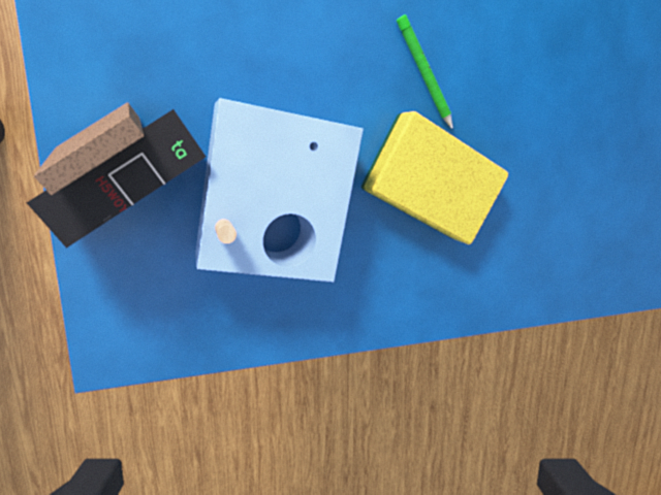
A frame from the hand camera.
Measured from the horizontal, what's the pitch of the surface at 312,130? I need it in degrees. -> 0
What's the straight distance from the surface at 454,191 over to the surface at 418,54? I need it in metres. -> 0.11
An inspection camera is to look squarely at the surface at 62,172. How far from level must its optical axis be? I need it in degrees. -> 80
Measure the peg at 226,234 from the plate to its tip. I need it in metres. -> 0.02
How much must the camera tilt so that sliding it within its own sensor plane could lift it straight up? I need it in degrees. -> 67
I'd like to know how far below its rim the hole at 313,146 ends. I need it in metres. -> 0.01
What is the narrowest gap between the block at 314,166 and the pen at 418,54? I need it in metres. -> 0.08
